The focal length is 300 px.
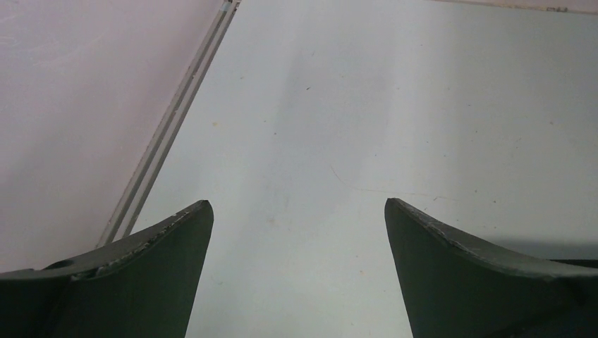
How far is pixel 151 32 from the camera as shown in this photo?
1.464 feet

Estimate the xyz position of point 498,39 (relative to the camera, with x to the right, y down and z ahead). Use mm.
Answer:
(327, -215, 496)

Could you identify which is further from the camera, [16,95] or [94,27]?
[94,27]

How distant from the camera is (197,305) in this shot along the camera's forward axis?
336 mm

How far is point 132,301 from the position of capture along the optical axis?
80mm

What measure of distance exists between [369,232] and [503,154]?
0.702ft

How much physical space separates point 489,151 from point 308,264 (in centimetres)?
28.3

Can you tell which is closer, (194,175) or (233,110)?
(194,175)

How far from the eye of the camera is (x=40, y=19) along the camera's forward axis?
0.969 ft

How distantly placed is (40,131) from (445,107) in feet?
1.64

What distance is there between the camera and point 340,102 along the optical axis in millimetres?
452

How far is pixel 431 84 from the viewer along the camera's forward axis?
0.46m

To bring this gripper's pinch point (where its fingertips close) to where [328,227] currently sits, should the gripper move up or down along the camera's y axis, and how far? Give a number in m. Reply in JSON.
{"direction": "down", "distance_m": 0.052}

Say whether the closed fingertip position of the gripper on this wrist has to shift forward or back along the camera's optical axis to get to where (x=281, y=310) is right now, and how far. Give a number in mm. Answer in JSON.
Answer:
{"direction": "forward", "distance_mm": 180}

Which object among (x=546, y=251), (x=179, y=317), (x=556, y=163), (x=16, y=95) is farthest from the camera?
(x=556, y=163)

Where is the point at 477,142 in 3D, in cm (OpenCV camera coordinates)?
(23.9, -3.7, 41.1)

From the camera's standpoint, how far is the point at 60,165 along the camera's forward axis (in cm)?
34.2

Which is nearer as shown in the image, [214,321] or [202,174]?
[214,321]

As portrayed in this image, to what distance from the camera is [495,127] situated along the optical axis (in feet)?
1.38

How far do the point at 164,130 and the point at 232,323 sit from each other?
1.020 feet

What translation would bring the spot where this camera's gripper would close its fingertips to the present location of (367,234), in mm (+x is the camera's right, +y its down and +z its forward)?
(80, 58, 214)

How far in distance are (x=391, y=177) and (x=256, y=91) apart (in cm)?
23.9

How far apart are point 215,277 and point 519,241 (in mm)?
355

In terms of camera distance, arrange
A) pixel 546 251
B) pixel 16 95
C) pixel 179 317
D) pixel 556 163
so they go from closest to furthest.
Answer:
1. pixel 179 317
2. pixel 16 95
3. pixel 546 251
4. pixel 556 163

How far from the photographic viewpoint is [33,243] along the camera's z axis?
32.9cm

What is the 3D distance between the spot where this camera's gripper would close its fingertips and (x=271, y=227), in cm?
23.2

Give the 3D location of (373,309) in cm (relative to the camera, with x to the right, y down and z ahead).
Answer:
(7.8, 15.1, 32.5)
